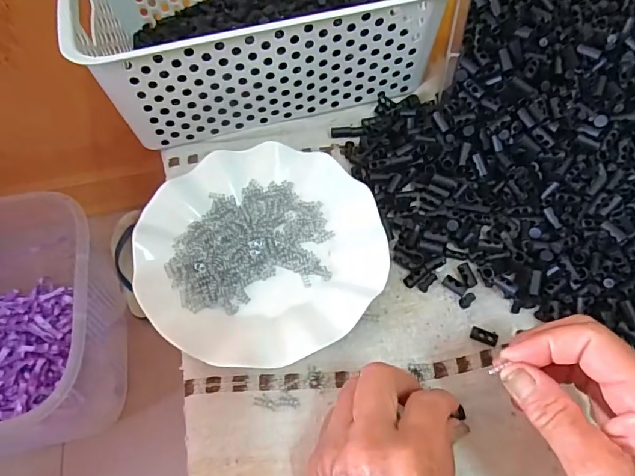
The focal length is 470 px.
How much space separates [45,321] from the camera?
0.82 m

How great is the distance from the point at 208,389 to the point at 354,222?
6.42 inches

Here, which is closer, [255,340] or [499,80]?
[255,340]

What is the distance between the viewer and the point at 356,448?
239 millimetres

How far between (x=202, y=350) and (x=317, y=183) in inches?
6.34

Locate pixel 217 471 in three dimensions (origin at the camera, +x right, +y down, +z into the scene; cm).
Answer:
(-6.3, 14.7, 29.5)

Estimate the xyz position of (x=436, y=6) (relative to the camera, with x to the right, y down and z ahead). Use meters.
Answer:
(0.092, -0.180, 0.364)

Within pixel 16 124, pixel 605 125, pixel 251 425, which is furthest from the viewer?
pixel 16 124

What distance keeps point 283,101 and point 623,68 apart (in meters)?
0.27

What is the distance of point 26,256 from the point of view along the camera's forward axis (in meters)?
0.91

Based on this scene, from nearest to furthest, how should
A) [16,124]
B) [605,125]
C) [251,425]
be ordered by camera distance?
[251,425] → [605,125] → [16,124]

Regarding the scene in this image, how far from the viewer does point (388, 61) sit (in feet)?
1.32

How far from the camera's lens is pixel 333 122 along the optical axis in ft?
1.43

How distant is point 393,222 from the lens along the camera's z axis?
0.37m

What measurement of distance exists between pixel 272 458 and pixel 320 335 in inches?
3.27

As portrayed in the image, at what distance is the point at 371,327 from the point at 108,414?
0.63 m

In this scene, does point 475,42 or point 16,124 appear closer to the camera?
point 475,42

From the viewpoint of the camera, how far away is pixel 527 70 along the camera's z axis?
0.37m

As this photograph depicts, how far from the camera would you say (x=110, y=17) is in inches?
17.83

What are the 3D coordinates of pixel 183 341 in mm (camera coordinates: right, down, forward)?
(-91, 70, 317)

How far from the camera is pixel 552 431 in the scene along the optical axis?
0.753 ft

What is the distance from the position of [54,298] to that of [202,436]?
0.68 meters

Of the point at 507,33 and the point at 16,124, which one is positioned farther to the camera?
the point at 16,124
